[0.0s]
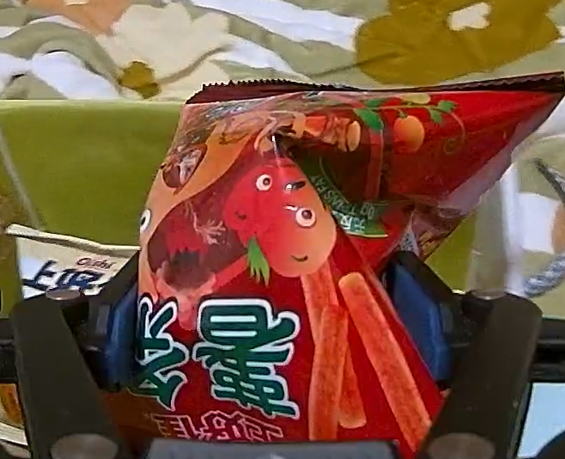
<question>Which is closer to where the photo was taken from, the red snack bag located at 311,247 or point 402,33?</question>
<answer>The red snack bag located at 311,247</answer>
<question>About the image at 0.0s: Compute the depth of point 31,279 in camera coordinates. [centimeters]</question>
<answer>27.6 centimetres</answer>
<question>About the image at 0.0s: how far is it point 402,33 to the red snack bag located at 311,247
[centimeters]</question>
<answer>65.8 centimetres</answer>
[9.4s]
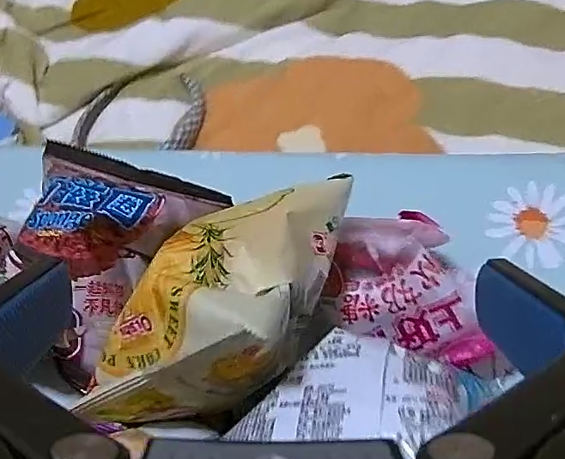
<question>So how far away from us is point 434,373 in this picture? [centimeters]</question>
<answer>20.5 centimetres</answer>
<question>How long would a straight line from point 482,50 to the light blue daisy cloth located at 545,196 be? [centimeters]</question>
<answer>36.6 centimetres</answer>
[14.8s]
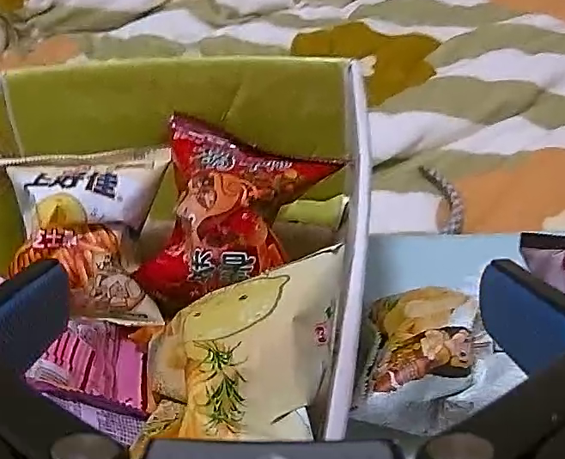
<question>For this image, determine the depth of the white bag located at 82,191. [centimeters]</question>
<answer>37.1 centimetres</answer>
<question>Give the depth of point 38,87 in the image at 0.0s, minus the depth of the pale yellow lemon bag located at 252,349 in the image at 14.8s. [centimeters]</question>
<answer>45.6 centimetres</answer>
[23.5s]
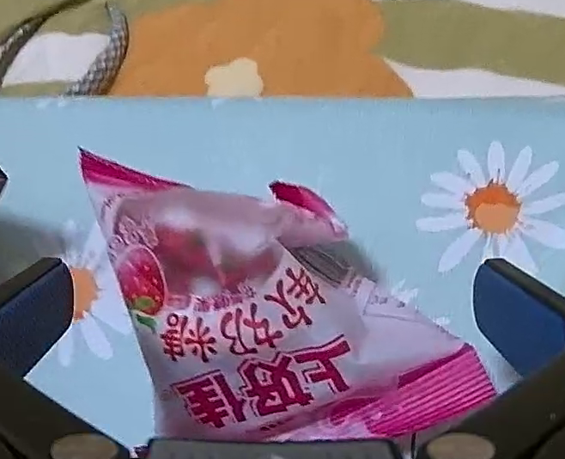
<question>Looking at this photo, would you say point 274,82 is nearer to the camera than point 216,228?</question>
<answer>No</answer>
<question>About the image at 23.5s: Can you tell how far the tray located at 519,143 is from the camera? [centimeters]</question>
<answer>22.6 centimetres</answer>
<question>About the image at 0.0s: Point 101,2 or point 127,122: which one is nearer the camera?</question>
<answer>Point 127,122</answer>
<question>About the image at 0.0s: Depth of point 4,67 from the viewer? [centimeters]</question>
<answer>71.4 centimetres</answer>
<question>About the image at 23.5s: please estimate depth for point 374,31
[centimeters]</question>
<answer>50.5 centimetres</answer>
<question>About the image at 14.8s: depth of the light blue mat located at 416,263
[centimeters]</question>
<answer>41.6 centimetres</answer>
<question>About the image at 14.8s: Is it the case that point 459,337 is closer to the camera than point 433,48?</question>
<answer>Yes</answer>
